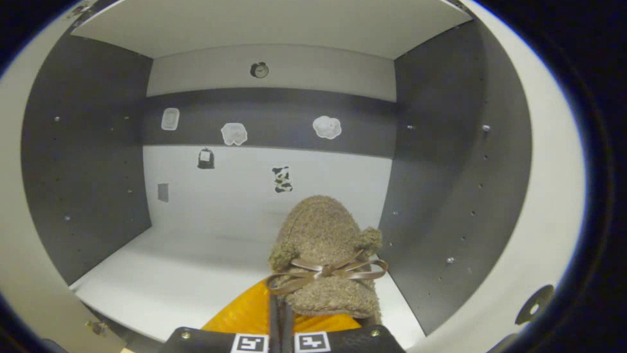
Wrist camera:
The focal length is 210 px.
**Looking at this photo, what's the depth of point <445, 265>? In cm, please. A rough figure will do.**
Looks like 18 cm.

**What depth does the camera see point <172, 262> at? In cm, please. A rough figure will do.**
Roughly 25 cm.

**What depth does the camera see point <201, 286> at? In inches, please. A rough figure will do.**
About 9 in.

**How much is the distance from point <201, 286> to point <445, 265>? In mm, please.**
I get 311 mm.

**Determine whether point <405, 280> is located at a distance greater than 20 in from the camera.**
No.

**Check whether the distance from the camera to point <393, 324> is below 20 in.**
Yes.

